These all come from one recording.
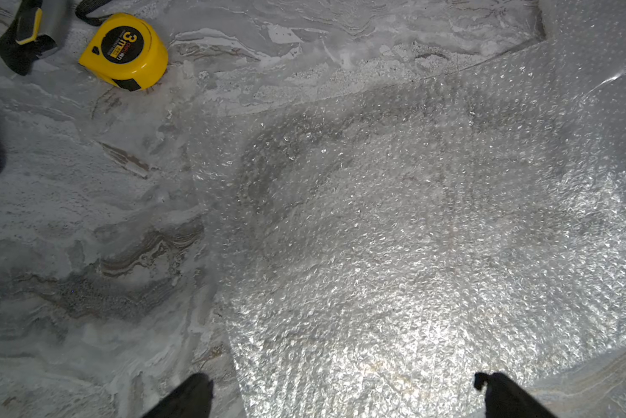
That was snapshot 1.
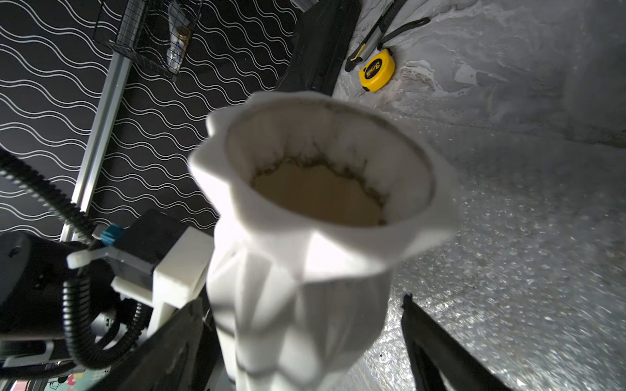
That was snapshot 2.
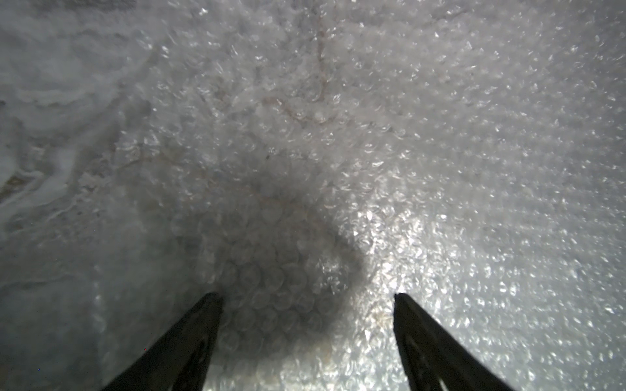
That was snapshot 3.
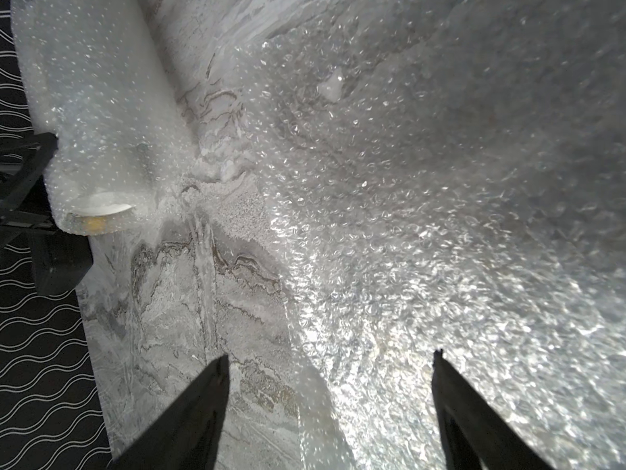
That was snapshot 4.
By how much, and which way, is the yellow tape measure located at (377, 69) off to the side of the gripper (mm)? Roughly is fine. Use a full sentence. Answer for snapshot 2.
The horizontal offset in the image from the tool tip to the yellow tape measure located at (377, 69) is 119 millimeters to the right.

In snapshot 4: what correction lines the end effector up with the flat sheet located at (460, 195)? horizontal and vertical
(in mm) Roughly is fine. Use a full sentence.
Along its own axes, the gripper should go toward the flat sheet located at (460, 195) by 65 millimeters to the right and 37 millimeters up.

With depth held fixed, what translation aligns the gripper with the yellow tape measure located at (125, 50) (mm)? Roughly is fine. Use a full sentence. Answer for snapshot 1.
In the wrist camera view, aligning the jaws with the yellow tape measure located at (125, 50) takes a move of 195 millimeters to the left and 109 millimeters up.

